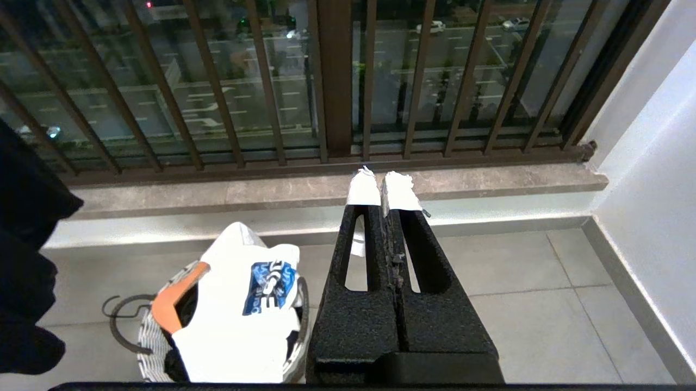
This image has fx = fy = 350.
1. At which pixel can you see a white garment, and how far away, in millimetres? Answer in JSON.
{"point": [239, 320], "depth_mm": 756}
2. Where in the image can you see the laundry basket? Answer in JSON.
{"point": [145, 342]}
